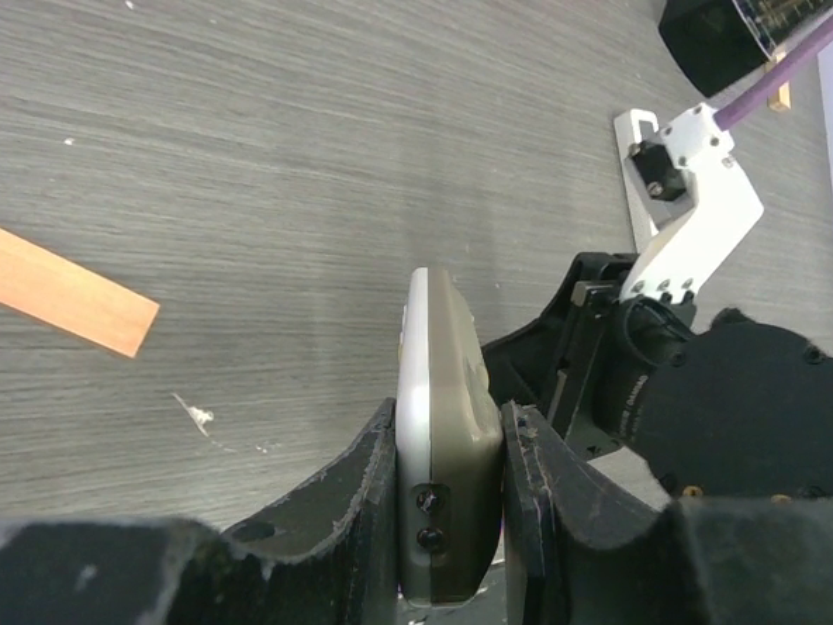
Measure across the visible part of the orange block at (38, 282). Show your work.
Real size ≈ 2.5 cm
Edge pixels: (25, 313), (51, 252)
Apparent size = √((51 − 25)² + (313 − 252)²) = 66 px
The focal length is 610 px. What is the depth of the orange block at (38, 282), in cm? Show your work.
Depth = focal length × real size ÷ apparent size = 610 × 2.5 ÷ 66 = 23.1 cm
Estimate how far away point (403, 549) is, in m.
0.113
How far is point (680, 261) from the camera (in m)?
0.254
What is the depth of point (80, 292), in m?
0.238
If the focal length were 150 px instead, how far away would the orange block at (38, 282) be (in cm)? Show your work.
Depth = focal length × real size ÷ apparent size = 150 × 2.5 ÷ 66 = 5.7 cm
